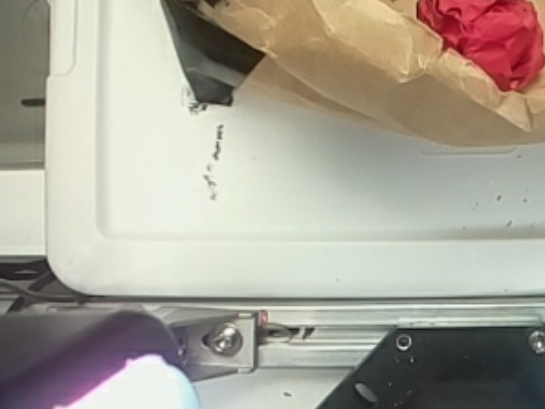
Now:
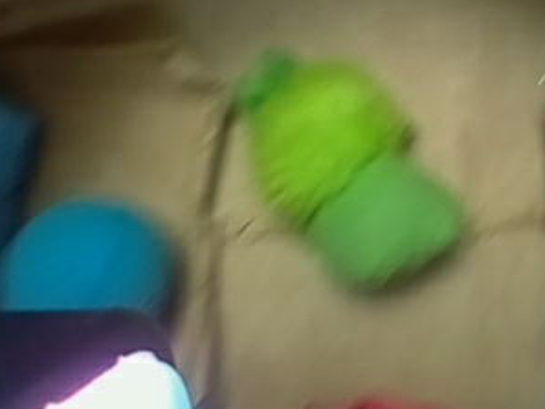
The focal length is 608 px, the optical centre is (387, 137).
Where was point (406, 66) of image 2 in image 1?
out of view
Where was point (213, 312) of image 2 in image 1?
out of view
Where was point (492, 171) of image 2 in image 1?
out of view
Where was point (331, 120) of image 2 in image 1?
out of view
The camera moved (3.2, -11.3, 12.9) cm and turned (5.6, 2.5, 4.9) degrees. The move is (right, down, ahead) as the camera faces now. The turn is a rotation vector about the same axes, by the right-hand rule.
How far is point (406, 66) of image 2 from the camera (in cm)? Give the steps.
Same point in image 1: out of view, so can't triangulate
Estimated depth: about 18.8 cm
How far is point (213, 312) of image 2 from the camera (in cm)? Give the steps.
Same point in image 1: out of view, so can't triangulate
Estimated depth: about 17.2 cm
